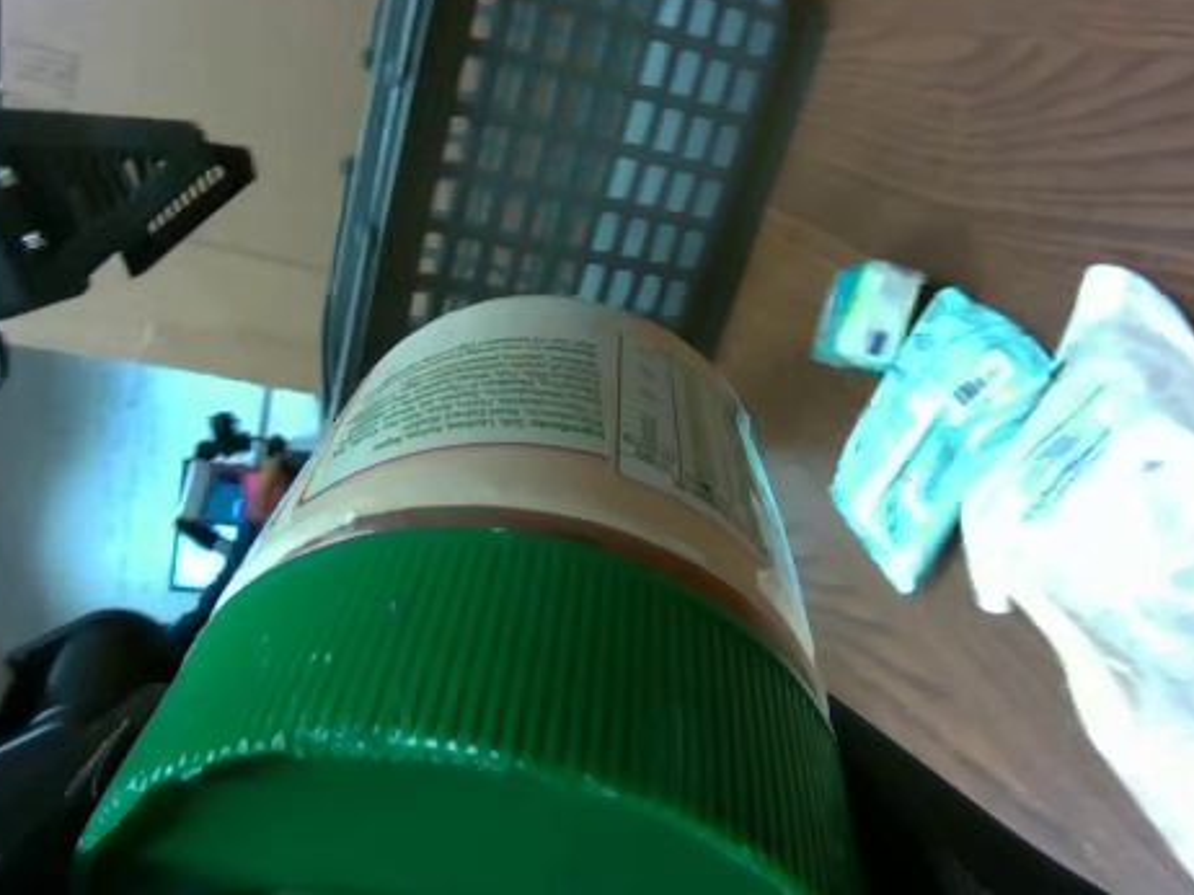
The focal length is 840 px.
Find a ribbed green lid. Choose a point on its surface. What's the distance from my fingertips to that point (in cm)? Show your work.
Where the fingertips would meet: at (489, 734), depth ≈ 9.5 cm
Ribbed green lid: at (474, 715), depth ≈ 5.7 cm
Forward = object depth − fingertip depth = 5.7 − 9.5 = -3.8 cm
Right of the fingertips ≈ -0.1 cm
Down from the fingertips ≈ -1.5 cm
Total distance = √(forward² + right² + down²) = √((-3.8)² + (-0.1)² + (-1.5)²) = 4.1 cm
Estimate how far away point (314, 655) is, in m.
0.064
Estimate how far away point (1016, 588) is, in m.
0.326
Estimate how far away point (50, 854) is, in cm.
6.3
